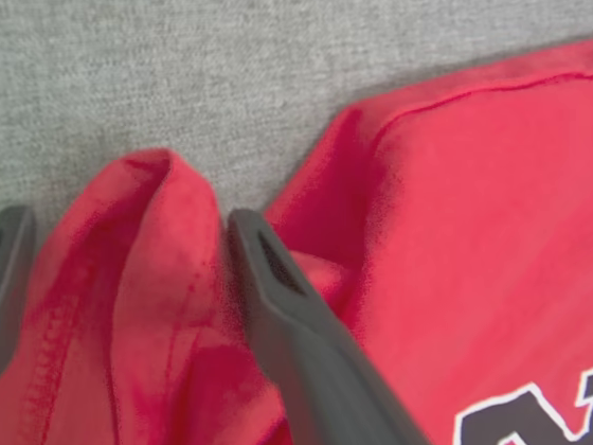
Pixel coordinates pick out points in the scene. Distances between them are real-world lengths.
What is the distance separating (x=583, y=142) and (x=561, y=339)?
0.063 metres

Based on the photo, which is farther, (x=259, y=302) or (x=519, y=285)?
(x=519, y=285)

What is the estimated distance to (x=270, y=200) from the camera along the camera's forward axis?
119 millimetres

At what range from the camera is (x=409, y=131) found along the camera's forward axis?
12.5cm

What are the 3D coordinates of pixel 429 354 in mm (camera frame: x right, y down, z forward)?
(32, 33, 146)

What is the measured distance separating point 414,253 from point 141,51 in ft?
0.250

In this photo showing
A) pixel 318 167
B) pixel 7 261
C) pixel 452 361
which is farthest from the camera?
pixel 452 361

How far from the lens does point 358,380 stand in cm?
7.5

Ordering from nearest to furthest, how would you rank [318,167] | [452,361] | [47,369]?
[47,369]
[318,167]
[452,361]

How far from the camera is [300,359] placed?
77mm

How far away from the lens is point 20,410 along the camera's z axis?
9.6 centimetres

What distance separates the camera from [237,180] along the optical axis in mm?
114

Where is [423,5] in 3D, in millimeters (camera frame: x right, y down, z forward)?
(29, -51, 130)

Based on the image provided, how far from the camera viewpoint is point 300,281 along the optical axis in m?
0.089

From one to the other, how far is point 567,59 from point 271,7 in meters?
0.087

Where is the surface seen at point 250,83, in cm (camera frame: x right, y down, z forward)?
(-0.9, -3.0, 11.0)

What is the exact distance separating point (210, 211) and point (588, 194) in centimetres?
12.1

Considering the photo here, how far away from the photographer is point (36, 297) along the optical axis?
93mm

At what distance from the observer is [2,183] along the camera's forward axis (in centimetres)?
8.7

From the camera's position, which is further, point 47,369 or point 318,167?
point 318,167

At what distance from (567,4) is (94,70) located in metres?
0.128

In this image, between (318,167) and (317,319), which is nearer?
(317,319)

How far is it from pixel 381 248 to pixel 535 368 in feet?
0.292
